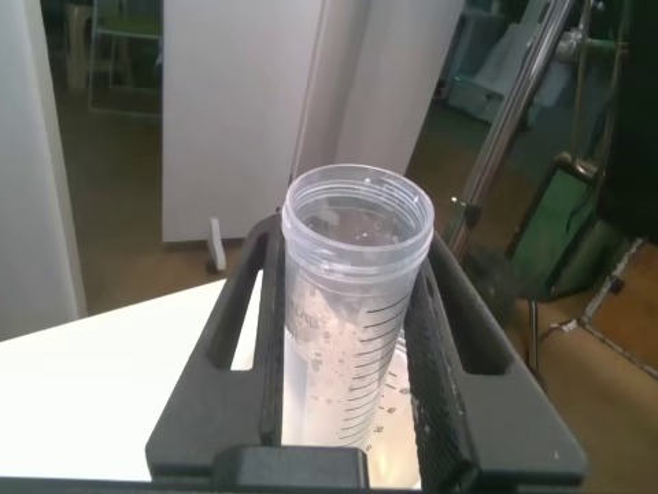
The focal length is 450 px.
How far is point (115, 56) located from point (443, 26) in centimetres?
165.0

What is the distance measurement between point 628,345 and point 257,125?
1380mm

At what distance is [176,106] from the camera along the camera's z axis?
3.743ft

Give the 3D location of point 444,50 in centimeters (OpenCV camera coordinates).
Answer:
(43.7, -74.6, 171.5)

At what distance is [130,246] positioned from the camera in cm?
144.1

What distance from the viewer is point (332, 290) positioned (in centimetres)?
10.3

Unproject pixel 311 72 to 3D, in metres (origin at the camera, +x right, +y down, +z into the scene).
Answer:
(-0.049, -0.485, 1.237)

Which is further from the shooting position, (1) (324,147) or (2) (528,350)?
(1) (324,147)

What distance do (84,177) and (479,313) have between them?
6.255 feet

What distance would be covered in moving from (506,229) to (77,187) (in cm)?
186.3

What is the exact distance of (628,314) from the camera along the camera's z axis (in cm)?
147.8

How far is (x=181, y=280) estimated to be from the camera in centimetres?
136.7

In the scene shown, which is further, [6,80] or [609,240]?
[609,240]

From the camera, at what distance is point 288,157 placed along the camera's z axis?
137.9cm

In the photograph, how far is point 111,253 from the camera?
1.395 m

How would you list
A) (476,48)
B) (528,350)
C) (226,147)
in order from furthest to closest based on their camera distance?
1. (476,48)
2. (528,350)
3. (226,147)

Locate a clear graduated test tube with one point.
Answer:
(355,295)

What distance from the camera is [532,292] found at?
52.71 inches
